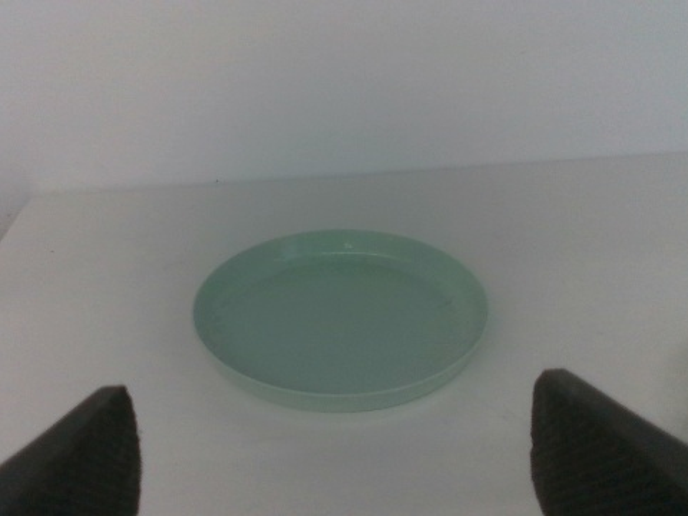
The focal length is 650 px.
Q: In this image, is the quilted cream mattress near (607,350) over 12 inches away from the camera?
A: Quilted cream mattress not visible
Q: Is a mint green bowl in the frame?
A: Yes
